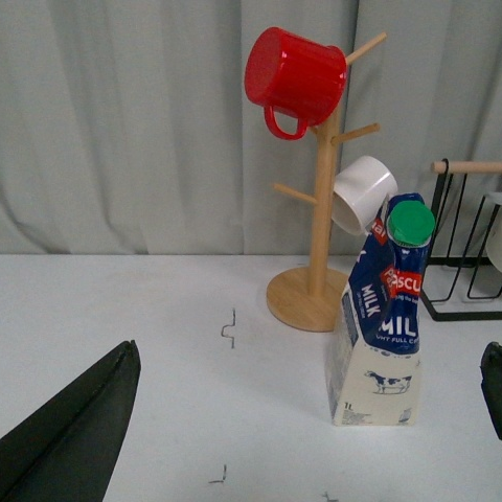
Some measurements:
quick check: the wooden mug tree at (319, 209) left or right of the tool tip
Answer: It's right for the wooden mug tree at (319, 209).
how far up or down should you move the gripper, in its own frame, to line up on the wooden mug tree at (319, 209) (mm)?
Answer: Move 115 mm down.
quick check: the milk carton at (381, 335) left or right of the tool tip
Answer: It's right for the milk carton at (381, 335).
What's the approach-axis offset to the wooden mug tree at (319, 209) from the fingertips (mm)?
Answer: 346 mm more.
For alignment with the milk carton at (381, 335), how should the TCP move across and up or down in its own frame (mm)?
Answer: Shift 75 mm right and 129 mm down.
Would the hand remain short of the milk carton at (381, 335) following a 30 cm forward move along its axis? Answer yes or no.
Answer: no
